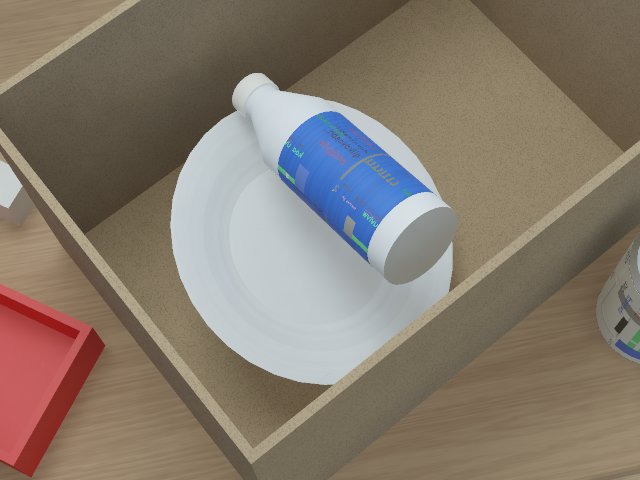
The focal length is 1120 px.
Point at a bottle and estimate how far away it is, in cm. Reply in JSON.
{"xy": [348, 180], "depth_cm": 66.6}
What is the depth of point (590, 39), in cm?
79.3
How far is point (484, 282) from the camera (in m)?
0.602
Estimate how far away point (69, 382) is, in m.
0.770
